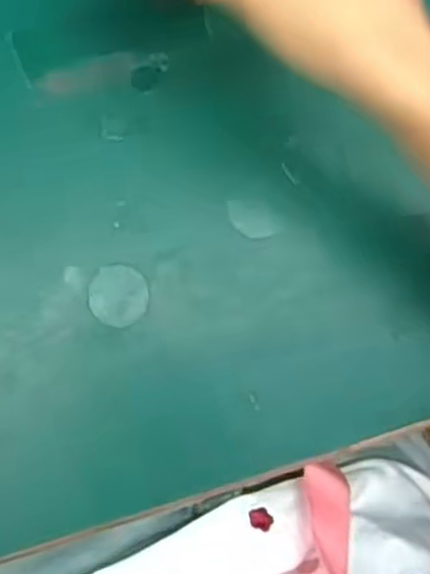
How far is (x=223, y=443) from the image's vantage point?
1.220ft

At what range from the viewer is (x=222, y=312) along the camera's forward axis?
0.38 meters

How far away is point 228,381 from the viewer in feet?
1.23

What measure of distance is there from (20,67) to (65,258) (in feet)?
0.34

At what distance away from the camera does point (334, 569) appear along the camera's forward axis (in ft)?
1.39

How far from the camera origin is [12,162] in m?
0.36

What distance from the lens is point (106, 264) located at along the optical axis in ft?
1.21

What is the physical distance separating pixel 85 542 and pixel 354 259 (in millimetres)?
234

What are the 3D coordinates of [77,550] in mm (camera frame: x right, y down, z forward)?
(-83, 154, 470)

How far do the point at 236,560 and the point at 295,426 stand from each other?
0.09 meters

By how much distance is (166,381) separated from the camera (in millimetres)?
370

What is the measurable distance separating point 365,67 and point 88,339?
0.18 m

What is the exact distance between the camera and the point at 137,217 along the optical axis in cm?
37.3

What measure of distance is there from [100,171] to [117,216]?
0.079 feet

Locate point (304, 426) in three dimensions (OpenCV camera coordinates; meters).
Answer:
(0.040, 0.063, 0.378)

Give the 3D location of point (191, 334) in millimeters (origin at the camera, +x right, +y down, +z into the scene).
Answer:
(-12, 22, 372)

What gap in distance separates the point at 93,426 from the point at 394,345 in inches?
5.88

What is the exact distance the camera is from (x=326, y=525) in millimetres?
430
